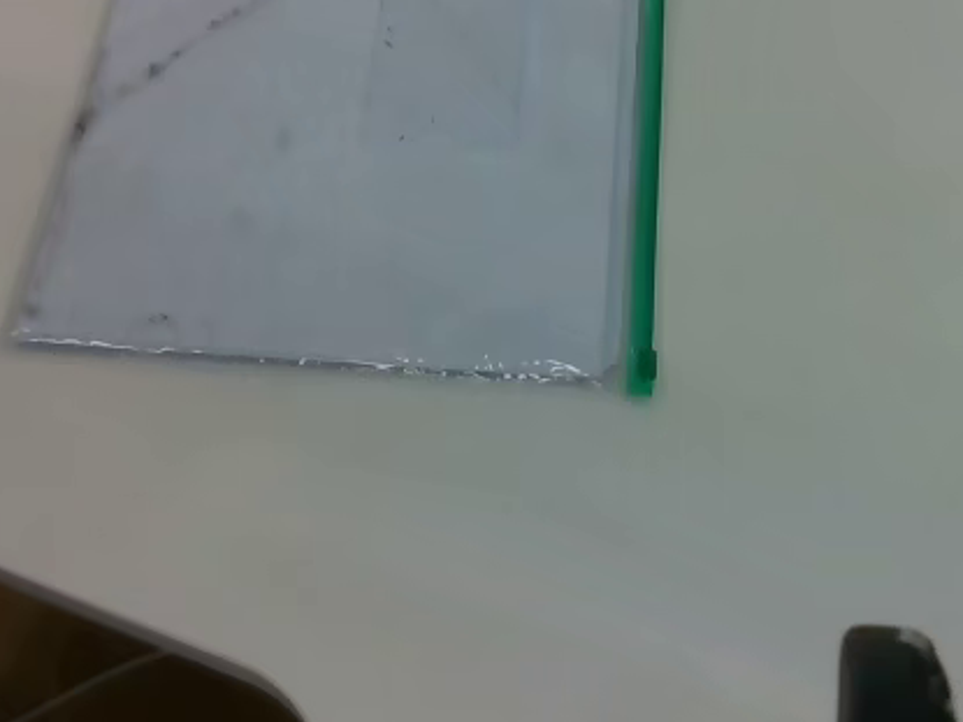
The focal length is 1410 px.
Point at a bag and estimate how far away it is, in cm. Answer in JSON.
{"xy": [365, 96], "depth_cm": 59.2}
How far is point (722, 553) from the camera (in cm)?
49.9
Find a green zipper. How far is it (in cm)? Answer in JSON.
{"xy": [650, 73], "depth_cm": 61.2}
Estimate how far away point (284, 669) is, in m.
0.465
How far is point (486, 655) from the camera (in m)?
0.473
